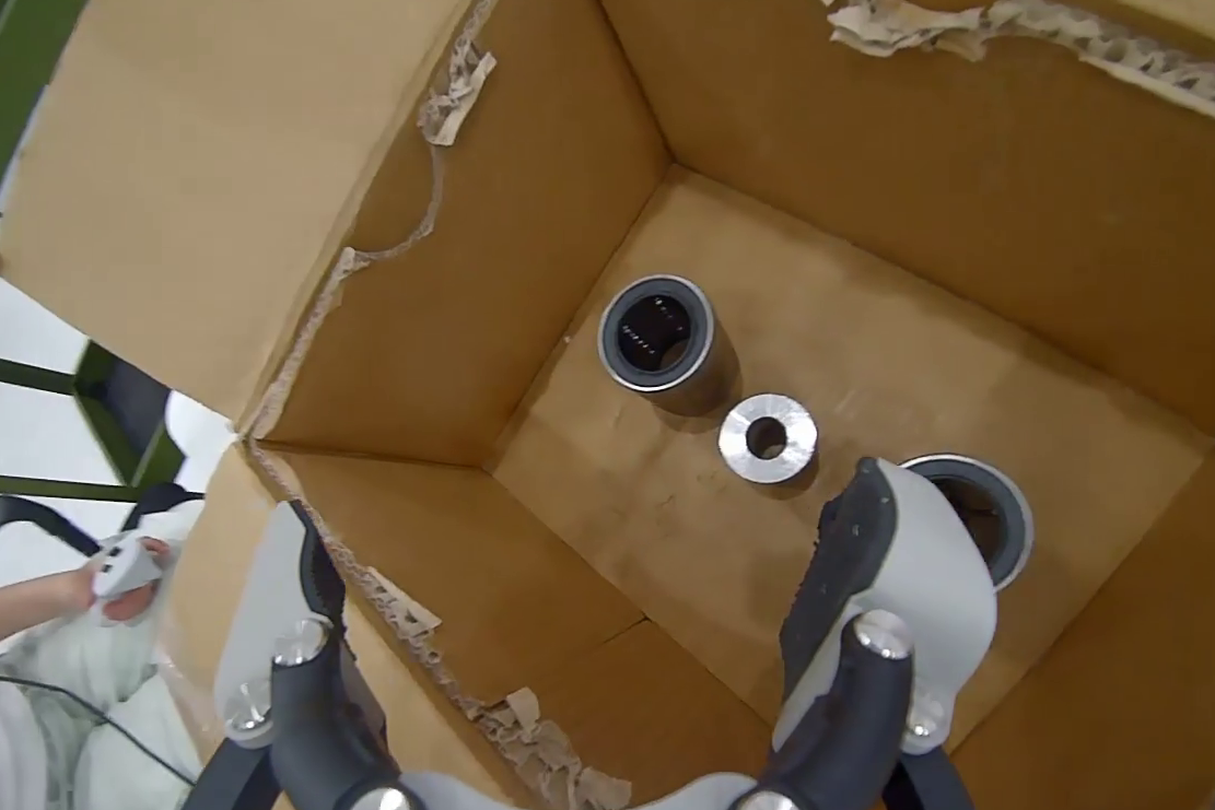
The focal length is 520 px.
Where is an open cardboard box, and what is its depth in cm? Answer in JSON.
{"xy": [901, 189], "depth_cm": 19.1}
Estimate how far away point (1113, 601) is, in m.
0.191
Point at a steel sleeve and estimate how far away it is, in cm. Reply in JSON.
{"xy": [1001, 532], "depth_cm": 17.0}
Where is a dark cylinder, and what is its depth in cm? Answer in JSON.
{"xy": [659, 340], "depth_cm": 26.6}
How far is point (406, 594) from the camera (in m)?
0.177
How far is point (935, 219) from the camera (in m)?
0.194
